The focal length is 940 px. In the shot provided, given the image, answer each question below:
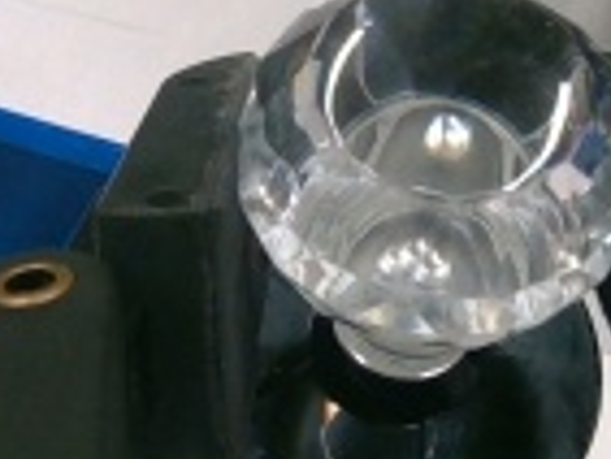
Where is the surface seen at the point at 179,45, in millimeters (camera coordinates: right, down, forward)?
(-35, -53, 270)

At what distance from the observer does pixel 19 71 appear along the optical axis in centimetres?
26.3

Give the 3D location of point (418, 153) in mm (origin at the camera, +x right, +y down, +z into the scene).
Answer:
(9, -6, 72)

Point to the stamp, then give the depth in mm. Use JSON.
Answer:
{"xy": [444, 162], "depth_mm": 71}

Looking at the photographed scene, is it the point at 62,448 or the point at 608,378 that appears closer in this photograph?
the point at 62,448

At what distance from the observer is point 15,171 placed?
225 millimetres

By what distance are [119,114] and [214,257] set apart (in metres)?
0.189

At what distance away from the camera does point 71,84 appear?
0.261 m

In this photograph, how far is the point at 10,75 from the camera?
0.263 m

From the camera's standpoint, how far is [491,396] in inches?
4.15

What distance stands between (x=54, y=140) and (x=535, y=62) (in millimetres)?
173

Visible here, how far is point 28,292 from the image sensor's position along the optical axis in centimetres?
7.2

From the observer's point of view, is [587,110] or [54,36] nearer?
[587,110]

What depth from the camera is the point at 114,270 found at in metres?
0.075

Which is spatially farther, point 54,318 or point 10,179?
point 10,179

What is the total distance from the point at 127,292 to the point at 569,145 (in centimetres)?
3.7

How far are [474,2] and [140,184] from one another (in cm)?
3.1

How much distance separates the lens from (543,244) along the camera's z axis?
71 millimetres
